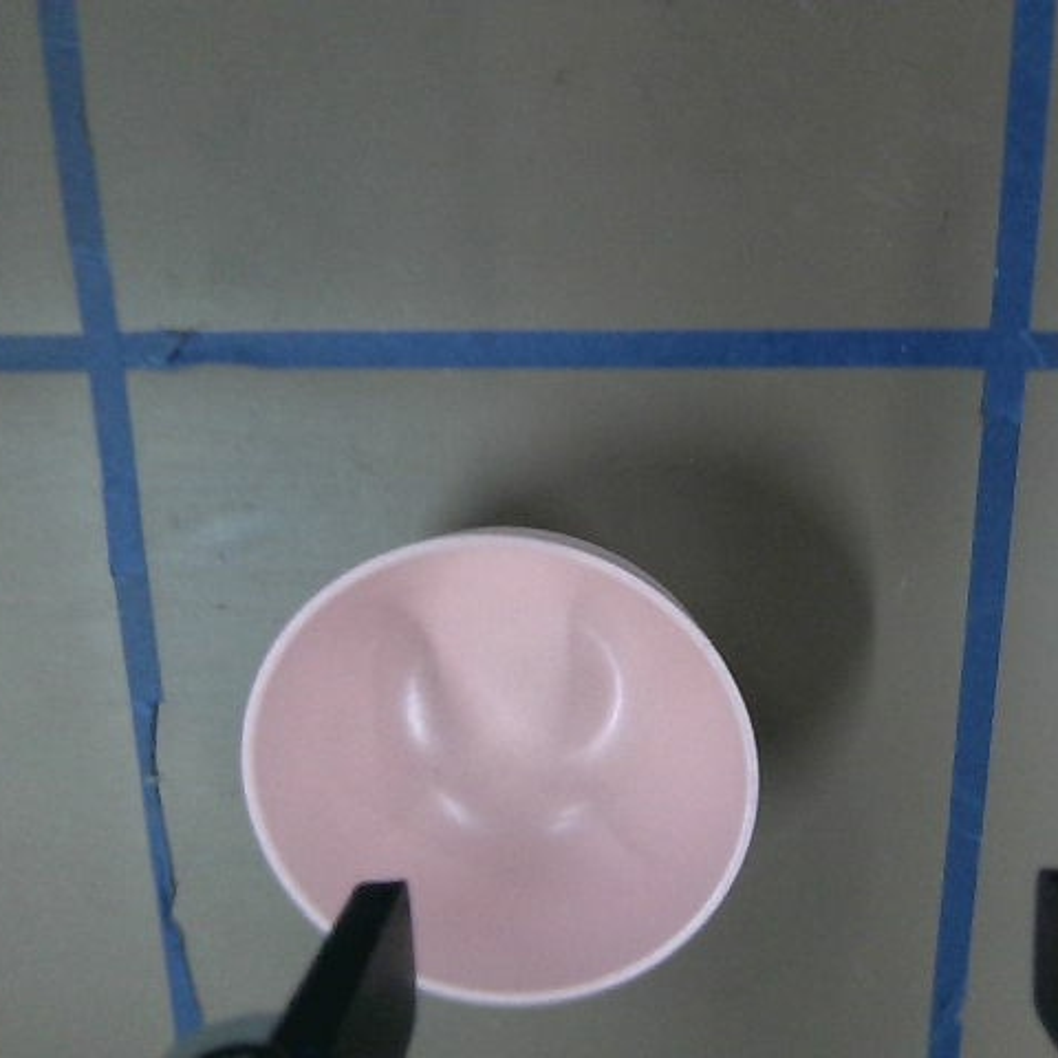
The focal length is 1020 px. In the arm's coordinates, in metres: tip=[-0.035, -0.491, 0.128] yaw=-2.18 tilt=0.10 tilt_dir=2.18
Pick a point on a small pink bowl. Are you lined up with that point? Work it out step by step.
Small pink bowl: at (492, 721)
Going straight down, the gripper lands at: (706, 697)
Offset right in the image ≈ -0.060 m
Offset up in the image ≈ -0.020 m
Image right, in the arm's axes = (cos(yaw), sin(yaw)) = (cos(-2.18), sin(-2.18)) = (-0.572, -0.820)
Image up, in the arm's axes = (-sin(yaw), cos(yaw)) = (0.820, -0.572)
Move = offset right × image right + offset up × image up = -0.060 × (-0.572, -0.820) + (-0.020) × (0.820, -0.572) = (0.018, 0.061) m
Target = tip + move = (-0.035, -0.491) + (0.018, 0.061) = (-0.017, -0.430) m
Length of the move = √(0.018² + 0.061²) = 0.064 m
Lined up (within 0.02 m)? 0.064 ≥ 0.02, so no
